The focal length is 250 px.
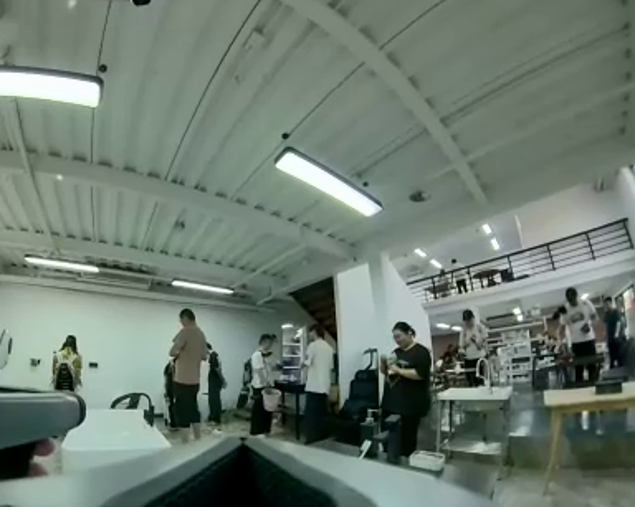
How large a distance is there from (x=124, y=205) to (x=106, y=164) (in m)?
0.61

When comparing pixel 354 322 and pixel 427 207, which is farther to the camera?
pixel 354 322

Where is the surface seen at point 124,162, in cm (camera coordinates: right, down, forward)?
(-148.5, -84.6, 167.5)

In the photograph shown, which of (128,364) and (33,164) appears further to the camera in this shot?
(128,364)

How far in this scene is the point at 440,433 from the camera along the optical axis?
2.18 m

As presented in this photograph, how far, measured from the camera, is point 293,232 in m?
2.87

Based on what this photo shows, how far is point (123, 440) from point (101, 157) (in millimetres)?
2168

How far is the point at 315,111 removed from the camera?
1705 millimetres

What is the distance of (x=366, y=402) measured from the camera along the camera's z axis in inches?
107.29

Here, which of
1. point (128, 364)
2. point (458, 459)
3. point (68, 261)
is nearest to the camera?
point (458, 459)

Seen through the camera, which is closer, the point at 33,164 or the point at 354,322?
the point at 33,164

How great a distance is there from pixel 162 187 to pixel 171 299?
103.95 inches

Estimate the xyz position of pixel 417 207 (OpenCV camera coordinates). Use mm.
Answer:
(1077, -515, 2824)

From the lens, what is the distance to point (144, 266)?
10.948 feet

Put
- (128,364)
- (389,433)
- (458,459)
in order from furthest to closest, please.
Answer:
(128,364) → (458,459) → (389,433)

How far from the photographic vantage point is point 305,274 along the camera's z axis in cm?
402.6

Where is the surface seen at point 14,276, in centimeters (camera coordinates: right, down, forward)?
(-462.3, -0.5, 212.9)

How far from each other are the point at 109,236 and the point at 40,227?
3.026ft

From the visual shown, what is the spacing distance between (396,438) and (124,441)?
1.54m

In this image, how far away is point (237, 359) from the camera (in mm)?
4074

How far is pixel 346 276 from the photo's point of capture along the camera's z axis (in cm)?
382.0

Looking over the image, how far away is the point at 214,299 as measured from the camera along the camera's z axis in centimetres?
418.7

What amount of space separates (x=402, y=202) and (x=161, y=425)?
4406 mm
